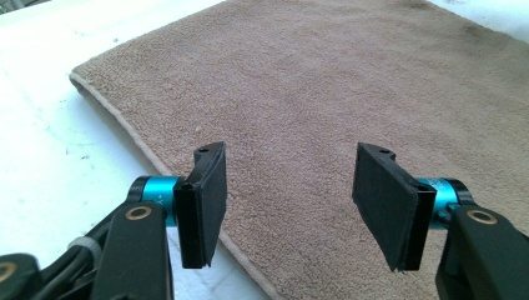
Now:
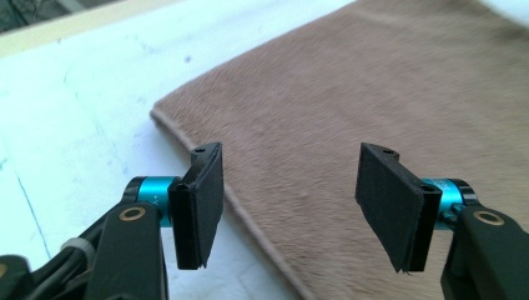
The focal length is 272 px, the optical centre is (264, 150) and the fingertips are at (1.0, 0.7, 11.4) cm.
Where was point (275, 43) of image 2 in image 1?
[189, 18]
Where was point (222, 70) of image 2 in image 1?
[139, 42]
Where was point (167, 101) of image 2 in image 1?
[87, 68]
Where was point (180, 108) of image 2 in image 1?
[99, 74]
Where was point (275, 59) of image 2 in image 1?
[187, 30]
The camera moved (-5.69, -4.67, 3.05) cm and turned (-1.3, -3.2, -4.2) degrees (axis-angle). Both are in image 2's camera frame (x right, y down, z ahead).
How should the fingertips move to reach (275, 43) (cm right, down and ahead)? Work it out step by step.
Match in image 1: (189, 18)
Lens distortion: small
Without the rotation = (189, 18) rotated by (1.3, 3.2, 4.2) degrees = (214, 7)
Disparity in x = 214 - 275 = -61 px
Pixels from centre = 214 - 264 = -50 px
Depth = (focal length * move right - pixels from centre * move ahead) / disparity = (272 * (-5.69) - (-50) * 3.05) / (-61) = (-1547.68 - (-152.5)) / (-61) = -1395.18 / (-61) = 22.9 cm
Right of the camera = (x - centre x) * depth / focal length = (275 - 264) * 22.9 / 272 = 0.9 cm
Down from the camera = (y - centre y) * depth / focal length = (43 - 150) * 22.9 / 272 = -9.0 cm
From the fingertips = (right, down, depth) - fingertips = (0.9, -9.0, 22.9) - (1.0, 0.7, 11.4) = (-0.1, -9.7, 11.5) cm
Is that point where the fingertips would close? no
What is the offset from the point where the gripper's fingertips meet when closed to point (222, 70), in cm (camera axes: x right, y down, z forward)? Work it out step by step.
Match in image 1: (139, 42)
Lens distortion: small
Without the rotation = (139, 42) rotated by (1.3, 3.2, 4.2) degrees = (164, 29)
Disparity in x = 164 - 222 = -58 px
Pixels from centre = 164 - 264 = -100 px
Depth = (focal length * move right - pixels from centre * move ahead) / disparity = (272 * (-5.69) - (-100) * 3.05) / (-58) = (-1547.68 - (-305)) / (-58) = -1242.68 / (-58) = 21.4 cm
Right of the camera = (x - centre x) * depth / focal length = (222 - 264) * 21.4 / 272 = -3.3 cm
Down from the camera = (y - centre y) * depth / focal length = (70 - 150) * 21.4 / 272 = -6.3 cm
From the fingertips = (right, down, depth) - fingertips = (-3.3, -6.3, 21.4) - (1.0, 0.7, 11.4) = (-4.3, -7.0, 10.0) cm
Is that point where the fingertips would close? no
